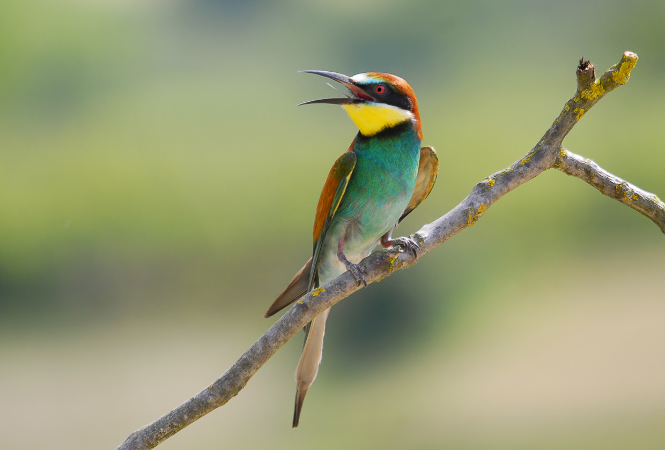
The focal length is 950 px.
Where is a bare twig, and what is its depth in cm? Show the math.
Location: (429, 239)
Opposite edges: (122, 447), (636, 60)
Span in pixels = sqrt((636 - 122)^2 + (447 - 60)^2) = 643 px
Actual span ≈ 38.0 cm
Distance = focal length * actual span / span in pixels = 950 * 38.0 / 643 = 56.1 cm
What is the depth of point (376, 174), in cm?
61.7
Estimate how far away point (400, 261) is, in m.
0.563
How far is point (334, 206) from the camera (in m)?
0.620
